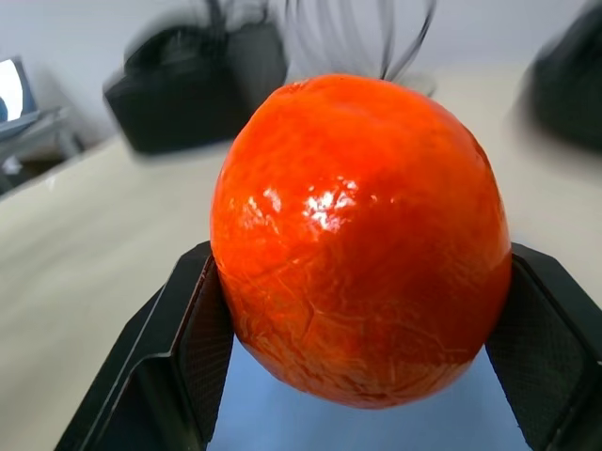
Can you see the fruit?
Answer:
Yes
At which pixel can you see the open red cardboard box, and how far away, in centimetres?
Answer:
No open red cardboard box in view, so I can't say.
